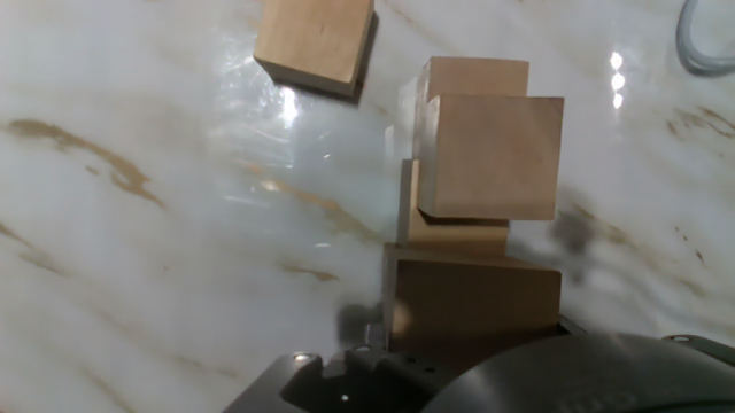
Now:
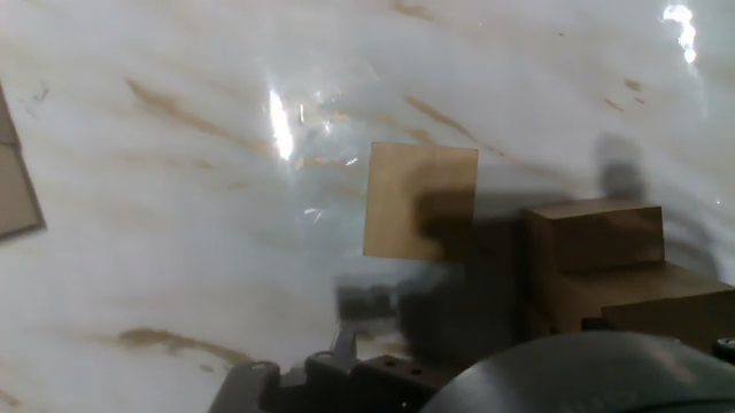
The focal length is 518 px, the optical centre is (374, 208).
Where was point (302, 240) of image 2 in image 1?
out of view
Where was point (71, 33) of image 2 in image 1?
out of view
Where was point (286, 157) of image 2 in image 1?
out of view
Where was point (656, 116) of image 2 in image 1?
out of view
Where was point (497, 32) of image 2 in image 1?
out of view
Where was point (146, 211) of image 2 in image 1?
out of view
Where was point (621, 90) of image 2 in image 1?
out of view
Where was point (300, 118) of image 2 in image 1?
out of view
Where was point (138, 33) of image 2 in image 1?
out of view
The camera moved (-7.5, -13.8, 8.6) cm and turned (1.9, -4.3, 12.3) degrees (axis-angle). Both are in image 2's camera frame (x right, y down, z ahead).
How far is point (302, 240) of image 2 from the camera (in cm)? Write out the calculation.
Same point in image 1: out of view, so can't triangulate
Depth ≈ 26.6 cm
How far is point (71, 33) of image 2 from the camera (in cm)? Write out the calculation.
Same point in image 1: out of view, so can't triangulate
Depth ≈ 26.0 cm
